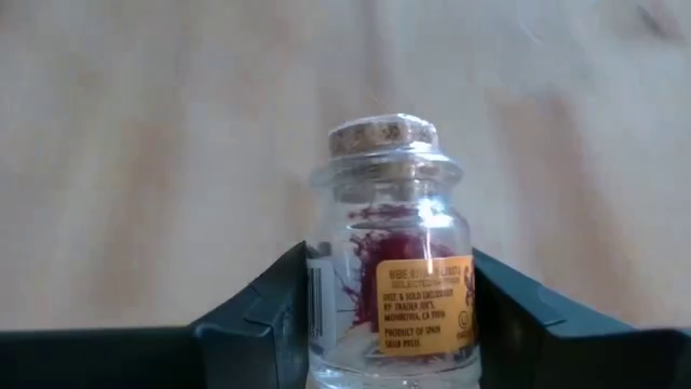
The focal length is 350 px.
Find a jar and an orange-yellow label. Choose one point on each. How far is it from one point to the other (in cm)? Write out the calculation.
Jar: pixel (392, 280), depth ~ 6.9 cm
Orange-yellow label: pixel (425, 286), depth ~ 6.9 cm
Difference in the image plane ~ 0.7 cm
Depth difference = 6.9 - 6.9 = 0.0 cm
Straight-line distance = sqrt(difference in the image plane**2 + depth difference**2) = sqrt(0.7**2 + 0.0**2) = 0.7 cm
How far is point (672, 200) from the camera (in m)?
0.13
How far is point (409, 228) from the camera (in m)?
0.07
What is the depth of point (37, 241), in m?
0.15
